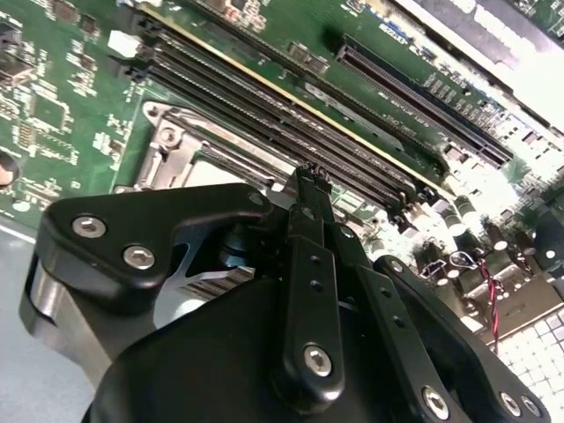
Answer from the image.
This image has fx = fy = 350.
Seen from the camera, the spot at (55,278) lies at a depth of 7 centimetres.
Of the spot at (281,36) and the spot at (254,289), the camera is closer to the spot at (254,289).
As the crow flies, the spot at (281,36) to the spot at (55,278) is 12 centimetres.
